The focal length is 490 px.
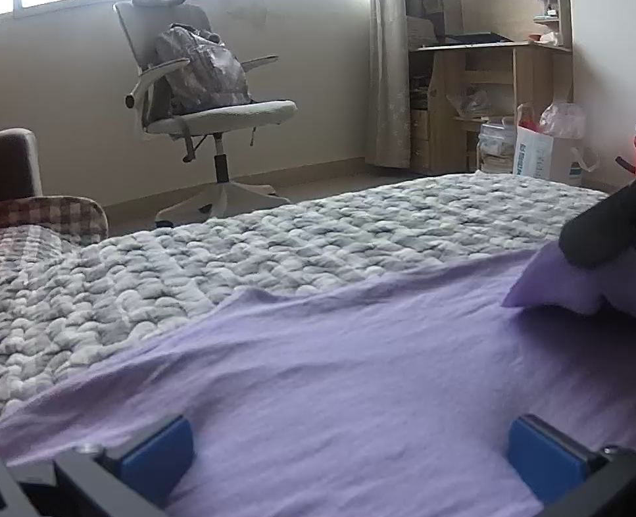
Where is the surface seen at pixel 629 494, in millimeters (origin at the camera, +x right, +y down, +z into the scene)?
(58, 43, 71)

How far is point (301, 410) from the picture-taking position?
157 millimetres

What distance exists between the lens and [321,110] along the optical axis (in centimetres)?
260.6

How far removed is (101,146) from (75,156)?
130 millimetres

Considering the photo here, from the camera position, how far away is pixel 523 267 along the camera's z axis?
0.885 feet

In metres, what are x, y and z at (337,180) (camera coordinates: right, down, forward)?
(0.101, -0.412, 2.584)

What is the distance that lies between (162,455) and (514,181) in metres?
0.503

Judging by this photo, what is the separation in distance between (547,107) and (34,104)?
7.661ft

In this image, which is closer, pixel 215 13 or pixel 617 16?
pixel 617 16

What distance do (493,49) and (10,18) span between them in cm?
226.4

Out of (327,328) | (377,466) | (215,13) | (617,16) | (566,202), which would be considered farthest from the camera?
(215,13)

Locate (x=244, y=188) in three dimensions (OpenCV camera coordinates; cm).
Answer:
(-29.4, -28.4, 196.2)

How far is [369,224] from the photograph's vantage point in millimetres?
385

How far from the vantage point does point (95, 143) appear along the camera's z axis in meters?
2.072

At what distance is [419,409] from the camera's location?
155 millimetres

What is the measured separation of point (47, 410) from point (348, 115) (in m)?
2.690

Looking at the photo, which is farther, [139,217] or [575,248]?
[139,217]

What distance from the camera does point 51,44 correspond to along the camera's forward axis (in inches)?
72.66

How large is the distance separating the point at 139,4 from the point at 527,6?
1831 mm

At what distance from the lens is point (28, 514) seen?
0.064m

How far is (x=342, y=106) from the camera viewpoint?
2.663 meters

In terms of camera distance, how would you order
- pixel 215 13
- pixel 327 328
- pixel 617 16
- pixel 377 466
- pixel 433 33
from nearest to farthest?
pixel 377 466, pixel 327 328, pixel 617 16, pixel 215 13, pixel 433 33
